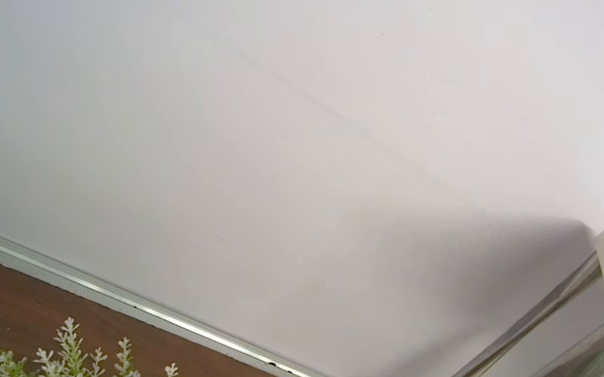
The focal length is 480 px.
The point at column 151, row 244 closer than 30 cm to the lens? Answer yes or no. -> no
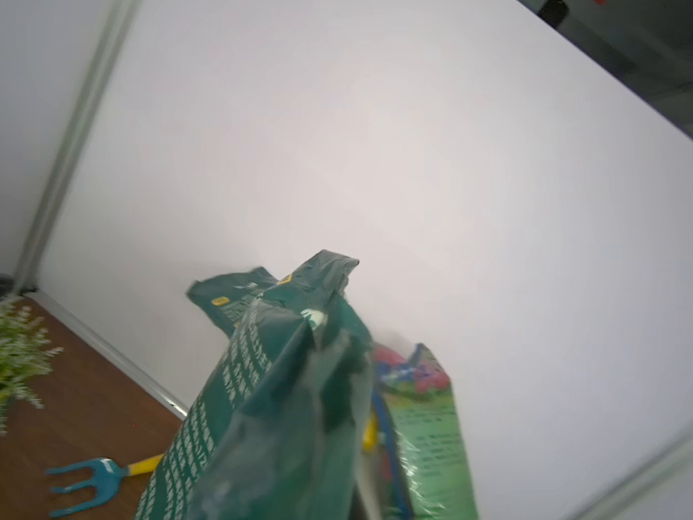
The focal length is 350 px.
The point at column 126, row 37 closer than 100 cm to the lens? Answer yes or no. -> yes
